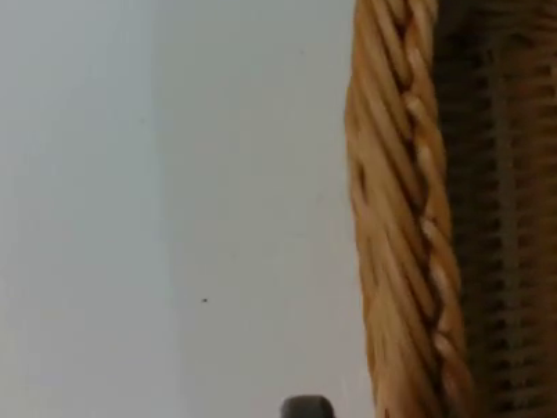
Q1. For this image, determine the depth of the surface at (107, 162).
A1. Around 20.9 cm

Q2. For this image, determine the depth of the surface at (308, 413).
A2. Around 10.8 cm

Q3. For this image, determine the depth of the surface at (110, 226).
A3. Around 20.8 cm

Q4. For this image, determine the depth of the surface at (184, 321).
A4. Around 21.3 cm

